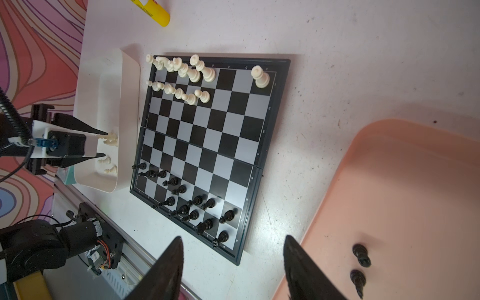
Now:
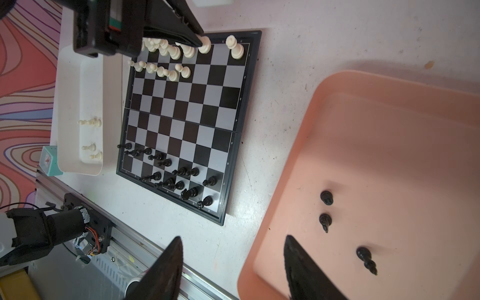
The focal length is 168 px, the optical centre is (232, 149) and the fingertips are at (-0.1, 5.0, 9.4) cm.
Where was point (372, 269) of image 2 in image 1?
out of view
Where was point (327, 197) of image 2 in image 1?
[363, 258]
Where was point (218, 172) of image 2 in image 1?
[235, 206]
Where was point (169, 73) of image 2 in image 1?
[188, 98]
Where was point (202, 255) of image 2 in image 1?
[215, 289]
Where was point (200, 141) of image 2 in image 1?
[217, 171]
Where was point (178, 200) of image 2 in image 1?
[192, 230]
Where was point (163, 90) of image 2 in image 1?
[180, 112]
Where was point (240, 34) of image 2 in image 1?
[266, 61]
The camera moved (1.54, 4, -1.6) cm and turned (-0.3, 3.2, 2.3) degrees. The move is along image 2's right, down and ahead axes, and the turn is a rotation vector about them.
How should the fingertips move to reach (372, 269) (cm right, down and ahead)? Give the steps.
Match in image 1: out of view, so can't triangulate
Depth: about 16.0 cm
Right of the camera: about 13.4 cm
Down from the camera: about 10.7 cm
Offset = (right, down, depth) - fingertips = (13.4, 10.7, 16.0) - (-0.1, 5.0, 9.4) = (13.5, 5.7, 6.6) cm
Between the fingers? no
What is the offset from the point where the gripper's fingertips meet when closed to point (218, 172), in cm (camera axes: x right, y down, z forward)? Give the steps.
Match in image 1: (235, 206)
Lens distortion: small
Corrected for the turn = (235, 206) rotated by (0.3, -3.2, -2.3) degrees = (228, 205)
Parallax in y = 205 - 172 = 33 px
Pixels from centre = 205 - 149 = 56 px
Depth = (focal length * move down - pixels from centre * move ahead) / parallax = (168 * 4 - 56 * (-1.6)) / 33 = (672 - (-89.6)) / 33 = 761.6 / 33 = 23.1 cm
Right of the camera: about -1.9 cm
Down from the camera: about 2.9 cm
Offset = (right, down, depth) - fingertips = (-1.9, 2.9, 23.1) - (-0.1, 5.0, 9.4) = (-1.8, -2.1, 13.7) cm
Between the fingers? no
